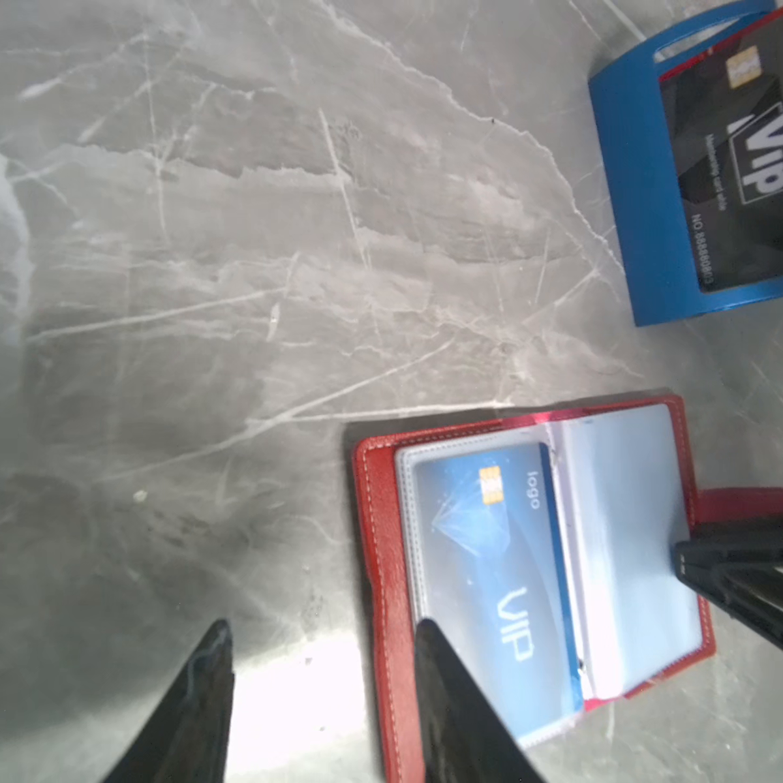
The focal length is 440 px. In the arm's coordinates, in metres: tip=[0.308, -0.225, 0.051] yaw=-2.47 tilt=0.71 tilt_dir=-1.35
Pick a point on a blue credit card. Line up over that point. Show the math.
Blue credit card: at (489, 531)
Going straight down, the gripper lands at: (290, 594)
Offset right in the picture ~ 0.068 m
Offset up in the picture ~ 0.013 m
Picture right, in the arm's axes = (cos(yaw), sin(yaw)) = (cos(-2.47), sin(-2.47)) = (-0.783, -0.622)
Picture up, in the arm's axes = (-sin(yaw), cos(yaw)) = (0.622, -0.783)
Move = offset right * picture right + offset up * picture up = 0.068 * (-0.783, -0.622) + 0.013 * (0.622, -0.783) = (-0.045, -0.052) m
Goal = tip + move = (0.308, -0.225) + (-0.045, -0.052) = (0.263, -0.277) m
Distance to move = sqrt((-0.045)**2 + (-0.052)**2) = 0.069 m
Lined up before the move (within 0.02 m)? 0.069 >= 0.02, so no
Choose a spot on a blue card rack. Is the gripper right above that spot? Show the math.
Blue card rack: at (654, 235)
Going straight down, the gripper lands at: (290, 594)
Offset right in the picture ~ 0.150 m
Offset up in the picture ~ 0.123 m
Picture right, in the arm's axes = (cos(yaw), sin(yaw)) = (cos(-2.47), sin(-2.47)) = (-0.783, -0.622)
Picture up, in the arm's axes = (-sin(yaw), cos(yaw)) = (0.622, -0.783)
Move = offset right * picture right + offset up * picture up = 0.150 * (-0.783, -0.622) + 0.123 * (0.622, -0.783) = (-0.041, -0.190) m
Goal = tip + move = (0.308, -0.225) + (-0.041, -0.190) = (0.267, -0.415) m
Distance to move = sqrt((-0.041)**2 + (-0.190)**2) = 0.194 m
Lined up (within 0.02 m)? 0.194 >= 0.02, so no
